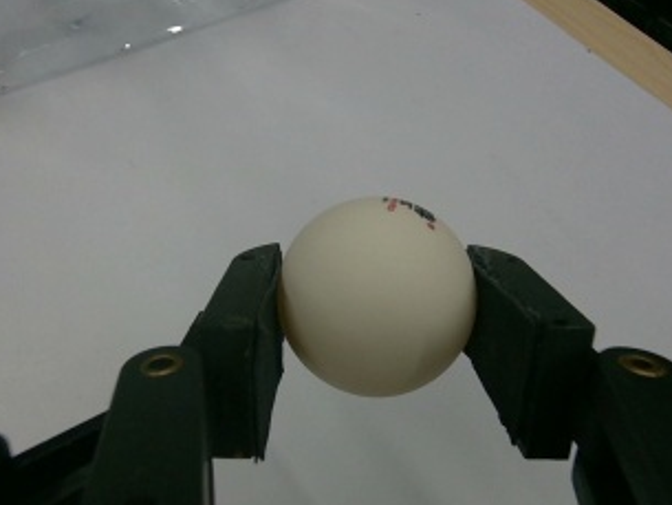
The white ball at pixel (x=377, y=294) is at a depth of 8 centimeters.
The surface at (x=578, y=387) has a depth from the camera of 7 centimeters.
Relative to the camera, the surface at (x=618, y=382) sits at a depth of 6 centimeters.
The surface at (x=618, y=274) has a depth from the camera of 24 centimeters.
